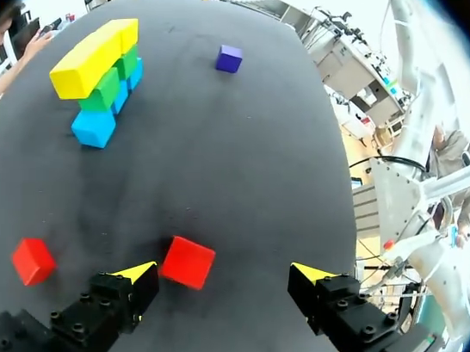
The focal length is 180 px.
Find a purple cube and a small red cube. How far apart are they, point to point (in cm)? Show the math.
Purple cube: pixel (230, 57), depth ≈ 18.8 cm
Small red cube: pixel (188, 260), depth ≈ 11.6 cm
Gap in the image plane ≈ 23.4 cm
Depth gap = 18.8 - 11.6 = 7.2 cm
Distance = sqrt(gap in the image plane^2 + depth gap^2) = sqrt(23.4^2 + 7.2^2) = 24.5 cm
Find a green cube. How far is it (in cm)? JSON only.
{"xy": [104, 94], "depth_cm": 10.4}
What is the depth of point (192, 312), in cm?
13.1
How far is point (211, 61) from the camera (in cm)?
21.3
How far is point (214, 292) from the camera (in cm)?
14.2
